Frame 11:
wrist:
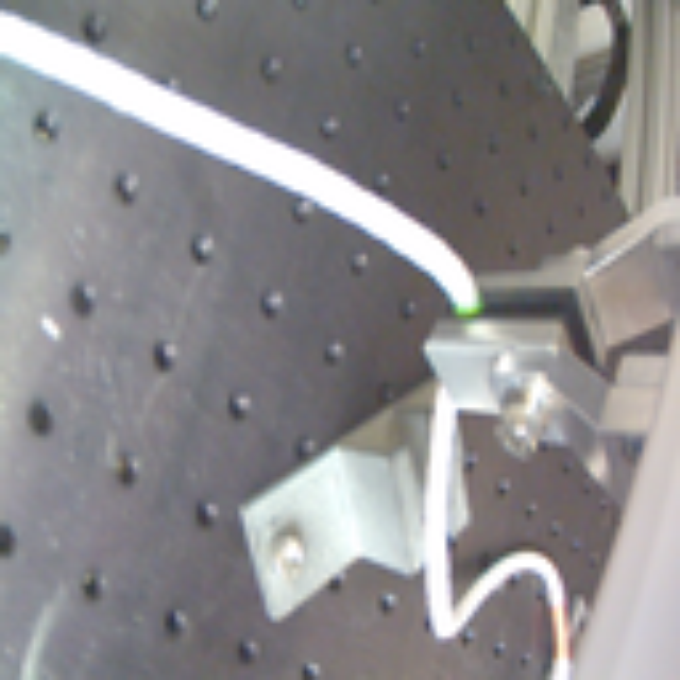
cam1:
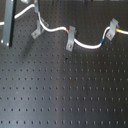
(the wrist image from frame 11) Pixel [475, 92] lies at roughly 8.8 inches from the camera.
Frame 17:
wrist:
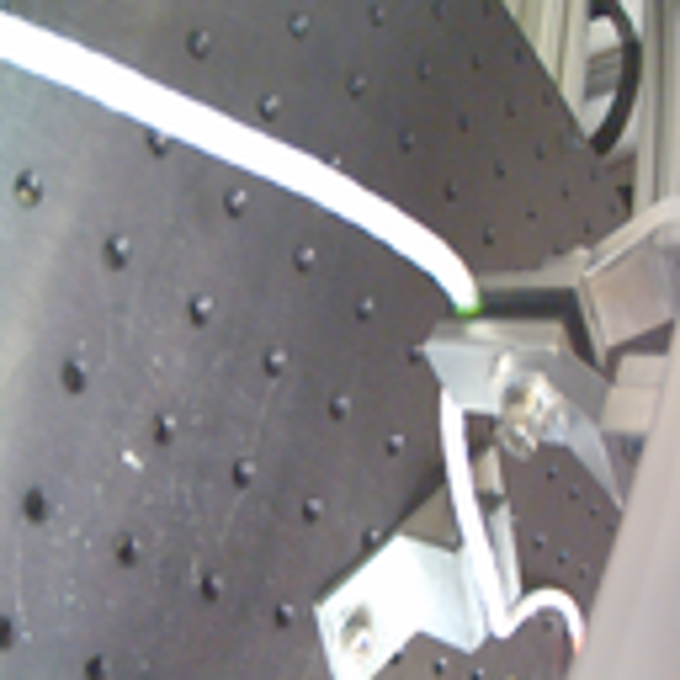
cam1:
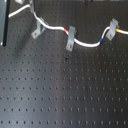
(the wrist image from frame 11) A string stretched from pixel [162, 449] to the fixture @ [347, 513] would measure 2.5 inches.
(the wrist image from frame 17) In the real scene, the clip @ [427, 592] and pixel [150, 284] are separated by 4.4 inches, point to point.
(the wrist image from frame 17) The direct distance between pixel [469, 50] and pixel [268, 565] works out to 6.6 inches.
